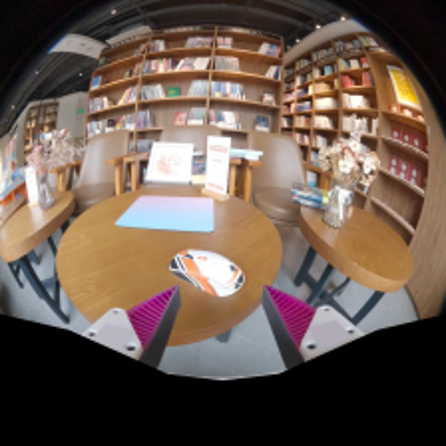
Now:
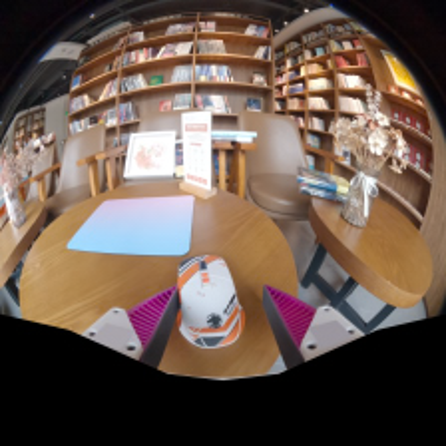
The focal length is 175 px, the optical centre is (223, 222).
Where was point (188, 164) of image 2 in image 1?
[209, 174]
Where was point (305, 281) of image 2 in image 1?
[297, 281]
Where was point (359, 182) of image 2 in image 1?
[335, 193]
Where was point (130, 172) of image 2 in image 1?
[151, 176]
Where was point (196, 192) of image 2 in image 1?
[214, 196]
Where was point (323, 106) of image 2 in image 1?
[327, 125]
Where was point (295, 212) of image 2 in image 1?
[290, 219]
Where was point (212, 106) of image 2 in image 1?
[224, 122]
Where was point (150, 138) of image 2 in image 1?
[170, 148]
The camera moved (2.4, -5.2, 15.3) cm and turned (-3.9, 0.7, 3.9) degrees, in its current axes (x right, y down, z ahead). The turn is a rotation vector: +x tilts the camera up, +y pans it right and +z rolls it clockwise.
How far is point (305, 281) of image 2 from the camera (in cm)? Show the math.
Match in image 1: (297, 281)
Lens distortion: too large to triangulate
Estimated depth ≈ 75.0 cm
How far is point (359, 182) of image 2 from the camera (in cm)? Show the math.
Match in image 1: (335, 193)
Lens distortion: too large to triangulate
Estimated depth ≈ 29.6 cm
